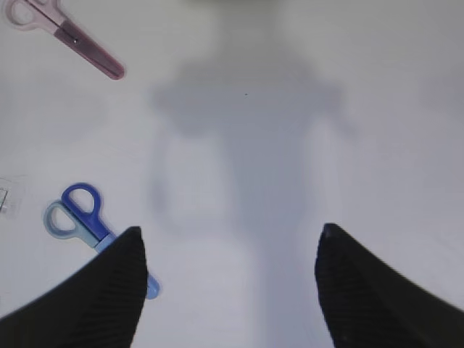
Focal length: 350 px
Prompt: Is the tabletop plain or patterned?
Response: Plain, with soft shadows

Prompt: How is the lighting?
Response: The light is soft and fairly dim, with blurry shadows on the table.

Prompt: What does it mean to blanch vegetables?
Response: Boil briefly, then chill in ice water

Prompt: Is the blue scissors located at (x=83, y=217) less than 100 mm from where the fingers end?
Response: no

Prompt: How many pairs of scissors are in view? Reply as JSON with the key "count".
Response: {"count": 2}

